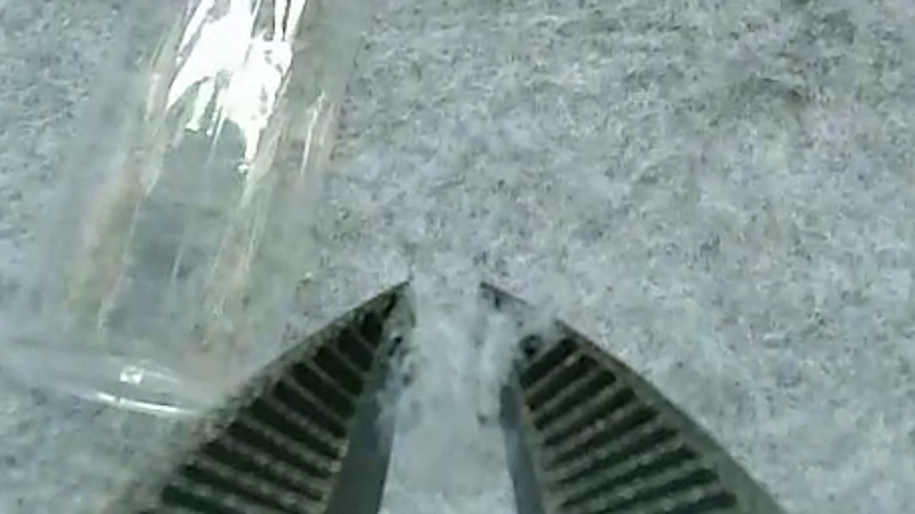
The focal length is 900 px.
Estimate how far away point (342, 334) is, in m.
0.12
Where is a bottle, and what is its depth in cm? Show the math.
Location: (177, 247)
Endpoints: (104, 86), (320, 174)
Apparent span = √((320 - 104)² + (174 - 86)²) = 233 px
Real span ≈ 4.8 cm
Distance = focal length · real span / apparent span = 900 · 4.8 / 233 = 18.5 cm
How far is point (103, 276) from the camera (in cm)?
17.0
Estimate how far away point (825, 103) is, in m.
0.20
